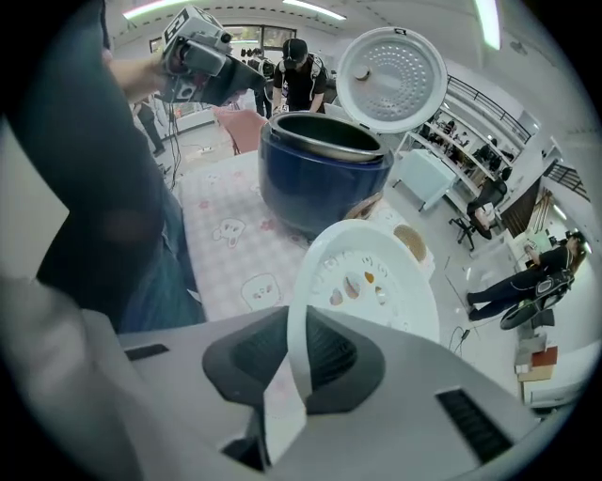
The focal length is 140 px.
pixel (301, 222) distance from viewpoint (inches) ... 11.0
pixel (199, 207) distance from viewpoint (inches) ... 15.2
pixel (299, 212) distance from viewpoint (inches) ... 10.3
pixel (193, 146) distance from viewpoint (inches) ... 84.5
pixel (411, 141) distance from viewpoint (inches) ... 91.1
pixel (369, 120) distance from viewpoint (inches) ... 10.8
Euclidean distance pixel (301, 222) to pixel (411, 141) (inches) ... 151.3
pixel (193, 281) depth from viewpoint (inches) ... 11.2
